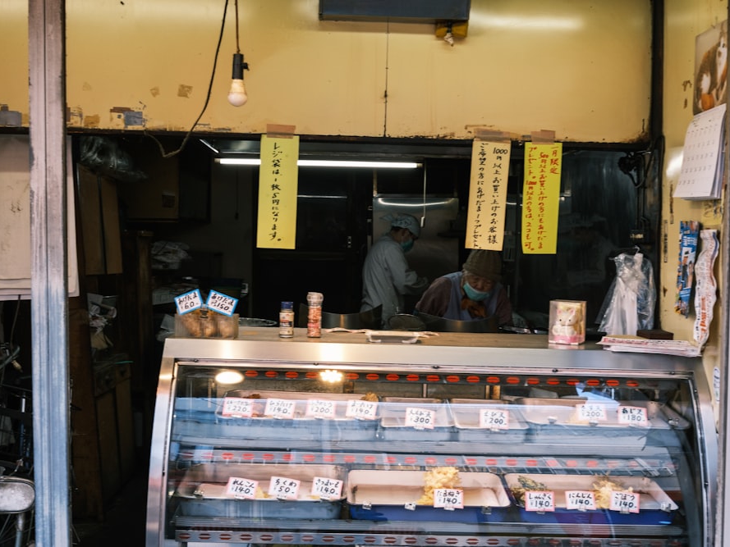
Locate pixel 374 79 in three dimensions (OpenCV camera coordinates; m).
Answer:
(0.06, -1.20, 4.06)

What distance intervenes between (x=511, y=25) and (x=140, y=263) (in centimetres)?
434

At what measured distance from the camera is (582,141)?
4.09 metres

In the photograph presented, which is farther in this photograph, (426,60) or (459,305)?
(459,305)

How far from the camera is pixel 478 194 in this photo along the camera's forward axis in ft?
13.1

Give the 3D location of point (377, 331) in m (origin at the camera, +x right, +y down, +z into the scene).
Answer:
(0.07, 0.31, 3.51)

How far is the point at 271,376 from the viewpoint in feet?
10.3

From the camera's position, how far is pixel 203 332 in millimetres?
3347

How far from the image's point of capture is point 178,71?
403 cm

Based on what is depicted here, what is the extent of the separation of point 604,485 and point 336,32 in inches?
118

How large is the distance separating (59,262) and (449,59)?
2788 mm

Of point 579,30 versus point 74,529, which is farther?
point 74,529

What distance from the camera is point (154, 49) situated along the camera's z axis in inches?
159

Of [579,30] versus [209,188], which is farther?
[209,188]

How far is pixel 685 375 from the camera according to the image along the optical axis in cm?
317

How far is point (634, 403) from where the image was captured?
3.22 m

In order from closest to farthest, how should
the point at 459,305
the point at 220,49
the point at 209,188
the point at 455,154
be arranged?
1. the point at 220,49
2. the point at 455,154
3. the point at 459,305
4. the point at 209,188

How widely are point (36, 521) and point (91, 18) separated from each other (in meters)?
3.06

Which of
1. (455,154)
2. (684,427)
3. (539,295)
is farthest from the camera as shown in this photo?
(539,295)

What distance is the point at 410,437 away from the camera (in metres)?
3.13

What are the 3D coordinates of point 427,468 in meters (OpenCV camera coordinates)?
(0.30, 0.94, 3.15)

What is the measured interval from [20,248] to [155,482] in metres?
2.28

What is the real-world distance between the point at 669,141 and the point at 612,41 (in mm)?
754
